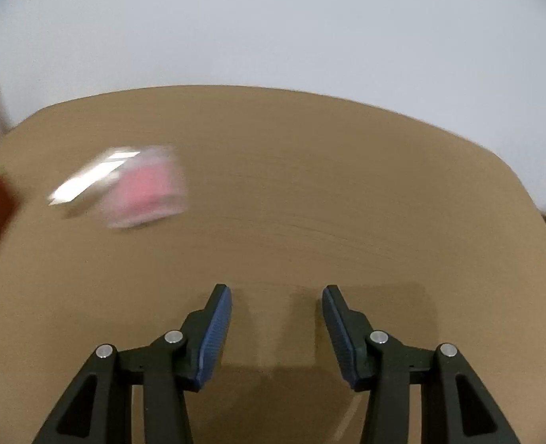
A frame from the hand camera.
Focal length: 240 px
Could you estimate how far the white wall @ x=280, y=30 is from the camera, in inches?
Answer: roughly 11.5 in
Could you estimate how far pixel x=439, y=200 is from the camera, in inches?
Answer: roughly 7.7 in
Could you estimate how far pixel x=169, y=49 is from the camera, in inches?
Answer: roughly 12.7 in
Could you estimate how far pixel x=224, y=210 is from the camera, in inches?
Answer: roughly 6.4 in
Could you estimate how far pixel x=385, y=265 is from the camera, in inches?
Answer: roughly 5.6 in
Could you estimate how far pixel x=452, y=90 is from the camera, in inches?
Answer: roughly 11.6 in
